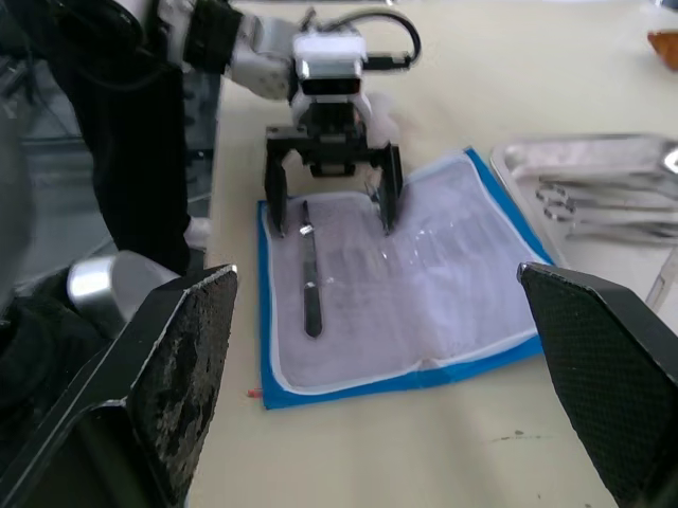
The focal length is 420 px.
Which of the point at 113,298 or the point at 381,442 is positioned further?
the point at 113,298

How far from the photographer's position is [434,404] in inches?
8.77

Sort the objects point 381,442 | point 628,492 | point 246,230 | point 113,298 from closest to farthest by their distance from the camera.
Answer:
1. point 628,492
2. point 381,442
3. point 246,230
4. point 113,298

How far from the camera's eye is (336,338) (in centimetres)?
24.3

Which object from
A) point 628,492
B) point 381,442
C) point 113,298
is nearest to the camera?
point 628,492

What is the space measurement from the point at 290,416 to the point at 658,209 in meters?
0.346

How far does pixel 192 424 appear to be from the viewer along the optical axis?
70 mm

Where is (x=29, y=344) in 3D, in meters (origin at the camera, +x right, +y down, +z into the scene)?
(-0.225, 0.068, 0.297)

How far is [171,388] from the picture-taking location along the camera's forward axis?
6.3cm

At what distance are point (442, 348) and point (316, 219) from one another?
131 mm

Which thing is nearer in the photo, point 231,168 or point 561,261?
point 561,261

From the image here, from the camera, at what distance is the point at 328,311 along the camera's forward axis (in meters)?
0.256

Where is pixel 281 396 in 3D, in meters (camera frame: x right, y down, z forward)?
(-0.031, 0.077, 0.219)

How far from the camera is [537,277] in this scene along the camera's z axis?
0.093m

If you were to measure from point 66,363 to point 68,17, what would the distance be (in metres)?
0.255

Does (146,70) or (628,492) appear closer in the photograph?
(628,492)

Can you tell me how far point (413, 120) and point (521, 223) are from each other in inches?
6.68

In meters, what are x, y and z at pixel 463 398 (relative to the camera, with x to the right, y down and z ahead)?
(0.068, 0.081, 0.226)

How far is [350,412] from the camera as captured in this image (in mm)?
218

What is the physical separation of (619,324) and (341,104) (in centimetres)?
27.1

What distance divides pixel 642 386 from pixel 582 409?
0.018 m

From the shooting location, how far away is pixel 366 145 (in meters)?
0.322

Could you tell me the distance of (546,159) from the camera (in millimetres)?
371
